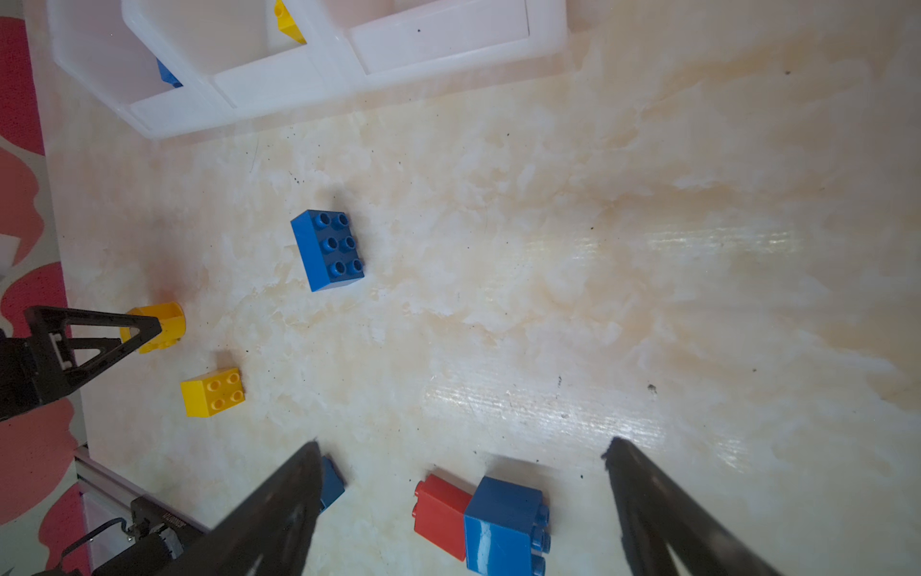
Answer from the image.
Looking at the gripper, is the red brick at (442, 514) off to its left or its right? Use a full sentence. Relative to my fingers, the red brick at (442, 514) is on my left.
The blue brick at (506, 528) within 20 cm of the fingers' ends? yes
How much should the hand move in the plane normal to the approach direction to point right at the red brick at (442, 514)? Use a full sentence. The sideways and vertical offset from the gripper's axis to the red brick at (442, 514) is 1.3 cm to the left and 13.5 cm down.
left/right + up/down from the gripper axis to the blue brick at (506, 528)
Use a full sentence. The in-plane displacement from the gripper axis to the blue brick at (506, 528) amounts to 2.4 cm to the right and 10.3 cm down.
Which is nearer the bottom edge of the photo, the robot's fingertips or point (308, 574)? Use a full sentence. Point (308, 574) is closer to the bottom edge than the robot's fingertips.
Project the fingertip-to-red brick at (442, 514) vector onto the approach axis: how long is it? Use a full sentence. The gripper's remaining advance to be level with the red brick at (442, 514) is 6.0 cm.
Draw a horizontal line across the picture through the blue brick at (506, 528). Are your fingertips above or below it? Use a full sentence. In the picture, the fingertips are above the blue brick at (506, 528).
